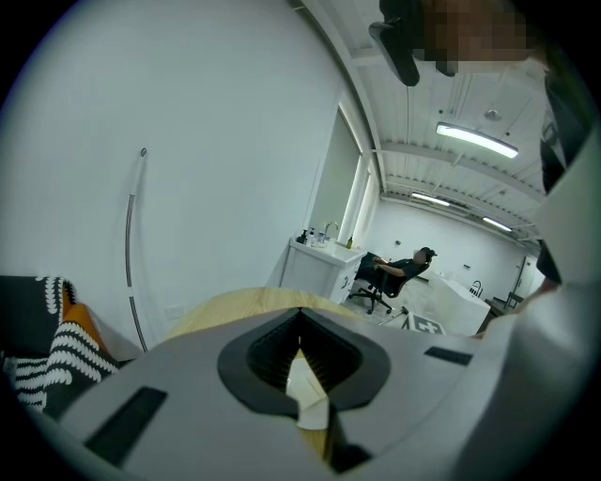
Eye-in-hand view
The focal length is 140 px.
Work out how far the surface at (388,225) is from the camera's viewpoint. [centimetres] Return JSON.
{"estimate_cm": 428.9}

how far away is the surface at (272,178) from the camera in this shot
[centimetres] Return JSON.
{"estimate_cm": 84.9}

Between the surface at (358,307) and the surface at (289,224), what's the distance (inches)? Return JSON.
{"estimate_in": 62.3}

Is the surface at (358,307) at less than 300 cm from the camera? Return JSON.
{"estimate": true}

